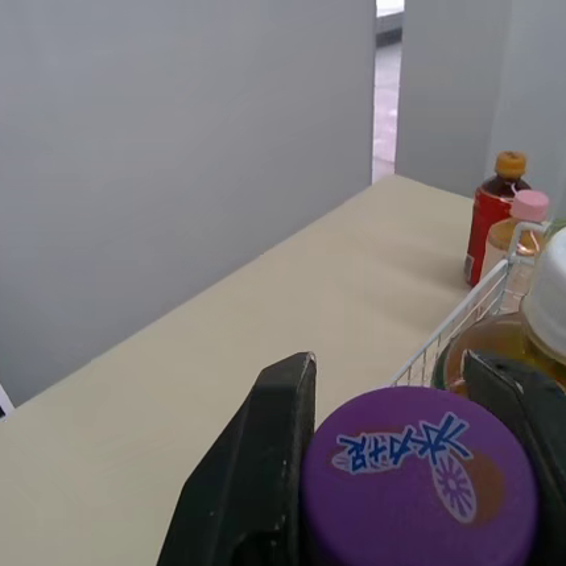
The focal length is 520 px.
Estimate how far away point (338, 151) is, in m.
0.916
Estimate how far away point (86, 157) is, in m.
0.580
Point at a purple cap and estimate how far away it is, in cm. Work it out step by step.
Location: (418, 488)
Endpoints: (304, 509), (536, 509)
Apparent span = 536 - 304 = 232 px
Real span ~ 2.8 cm
Depth = focal length * real span / apparent span = 520 * 2.8 / 232 = 6.3 cm
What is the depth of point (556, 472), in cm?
6.2
